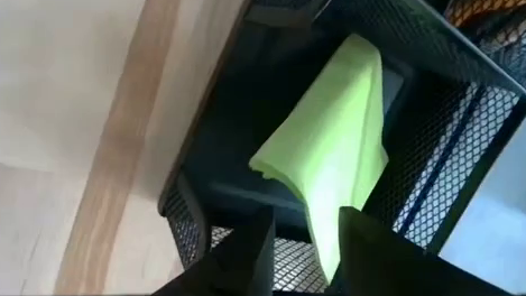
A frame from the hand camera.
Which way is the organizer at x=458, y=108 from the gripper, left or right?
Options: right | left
right
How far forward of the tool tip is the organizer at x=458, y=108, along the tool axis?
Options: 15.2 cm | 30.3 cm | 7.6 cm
7.6 cm
